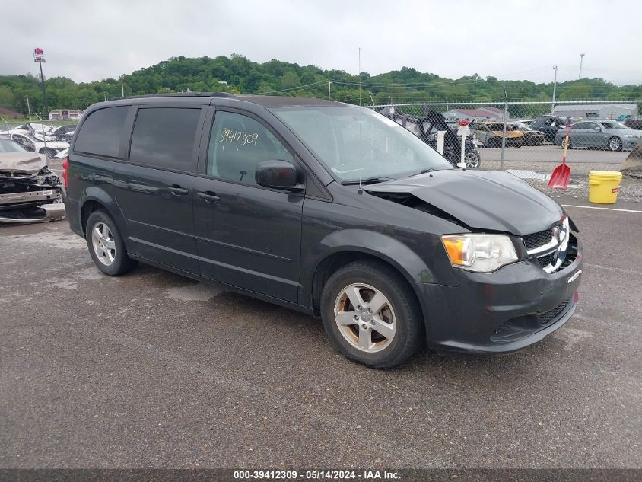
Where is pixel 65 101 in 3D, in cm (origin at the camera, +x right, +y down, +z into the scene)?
(-1925, -1050, 3902)

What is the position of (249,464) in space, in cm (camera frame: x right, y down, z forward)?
(-35, 110, 255)

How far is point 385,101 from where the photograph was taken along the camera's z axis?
1571 cm

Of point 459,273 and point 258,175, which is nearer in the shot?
point 459,273

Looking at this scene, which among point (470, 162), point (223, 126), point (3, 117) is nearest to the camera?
point (223, 126)

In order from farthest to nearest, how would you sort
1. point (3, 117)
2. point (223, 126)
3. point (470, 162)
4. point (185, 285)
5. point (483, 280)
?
1. point (3, 117)
2. point (470, 162)
3. point (185, 285)
4. point (223, 126)
5. point (483, 280)

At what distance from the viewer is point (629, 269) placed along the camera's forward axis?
5.42 m

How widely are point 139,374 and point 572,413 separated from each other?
2.68m

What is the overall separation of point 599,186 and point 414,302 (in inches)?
295

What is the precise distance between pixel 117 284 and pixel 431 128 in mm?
11431

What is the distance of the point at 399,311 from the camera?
319cm

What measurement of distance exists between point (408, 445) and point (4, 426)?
7.31 ft

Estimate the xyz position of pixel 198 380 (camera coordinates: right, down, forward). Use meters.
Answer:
(-0.79, 0.90, 3.34)

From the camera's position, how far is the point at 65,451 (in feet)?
8.74

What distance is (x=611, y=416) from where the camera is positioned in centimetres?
290

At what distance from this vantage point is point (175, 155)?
4460 mm

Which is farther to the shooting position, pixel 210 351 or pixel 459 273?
pixel 210 351

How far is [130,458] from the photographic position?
260 cm

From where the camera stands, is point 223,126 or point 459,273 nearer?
point 459,273

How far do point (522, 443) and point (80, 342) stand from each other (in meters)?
3.14

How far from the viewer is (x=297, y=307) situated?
12.5 feet

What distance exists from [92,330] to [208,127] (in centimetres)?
188

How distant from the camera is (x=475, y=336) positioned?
9.97 feet
